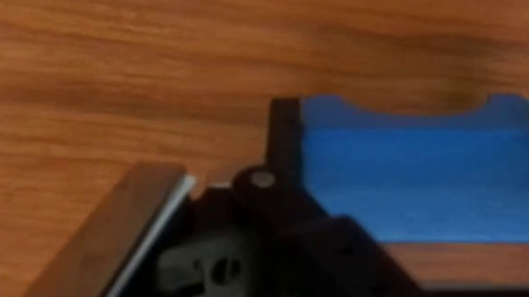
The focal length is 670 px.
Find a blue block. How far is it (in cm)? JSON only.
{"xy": [440, 179], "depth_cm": 15.8}
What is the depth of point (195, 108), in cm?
21.2
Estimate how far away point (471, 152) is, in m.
0.158
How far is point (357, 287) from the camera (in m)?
0.086
